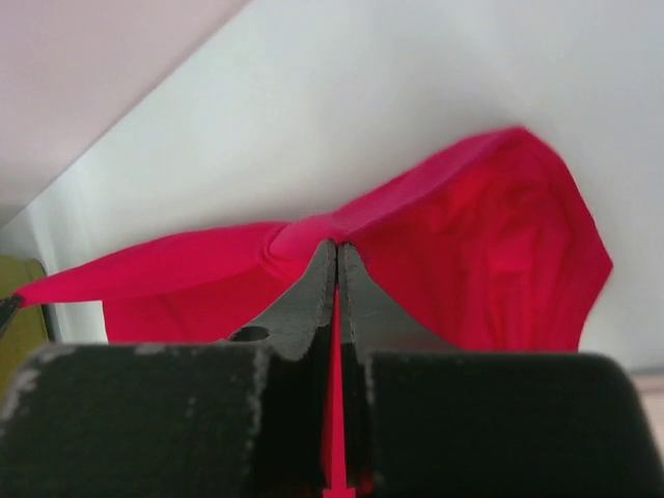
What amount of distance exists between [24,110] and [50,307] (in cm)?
29.7

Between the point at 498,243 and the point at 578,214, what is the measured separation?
0.064 meters

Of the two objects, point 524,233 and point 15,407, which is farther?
point 524,233

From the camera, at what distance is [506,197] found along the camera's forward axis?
1.020ft

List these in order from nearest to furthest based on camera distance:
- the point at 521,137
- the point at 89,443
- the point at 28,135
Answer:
1. the point at 89,443
2. the point at 521,137
3. the point at 28,135

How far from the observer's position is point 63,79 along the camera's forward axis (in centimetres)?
37.2

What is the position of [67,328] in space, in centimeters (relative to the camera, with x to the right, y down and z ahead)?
(-37.5, 12.1, 54.5)

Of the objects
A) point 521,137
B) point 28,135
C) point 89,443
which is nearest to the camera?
point 89,443

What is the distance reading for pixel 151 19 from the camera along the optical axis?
0.347 metres

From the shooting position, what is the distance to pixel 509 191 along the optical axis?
309 mm

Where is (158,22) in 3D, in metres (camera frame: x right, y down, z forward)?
(-0.157, -0.206, 0.352)

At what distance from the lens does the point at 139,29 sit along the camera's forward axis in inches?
13.85

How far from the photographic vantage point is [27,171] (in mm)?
468

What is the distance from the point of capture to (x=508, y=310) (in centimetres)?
30.9

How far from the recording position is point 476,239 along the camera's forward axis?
320 mm

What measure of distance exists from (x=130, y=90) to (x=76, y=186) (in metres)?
0.212

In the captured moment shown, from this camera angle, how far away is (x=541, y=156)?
29.8 cm

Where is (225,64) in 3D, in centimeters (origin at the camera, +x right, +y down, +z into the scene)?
(-11.5, -20.2, 43.0)

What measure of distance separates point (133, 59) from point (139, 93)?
48 mm

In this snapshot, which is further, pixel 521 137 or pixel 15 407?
pixel 521 137

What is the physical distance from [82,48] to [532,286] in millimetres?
449

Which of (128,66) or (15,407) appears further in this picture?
(128,66)

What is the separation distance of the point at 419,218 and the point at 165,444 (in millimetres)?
295
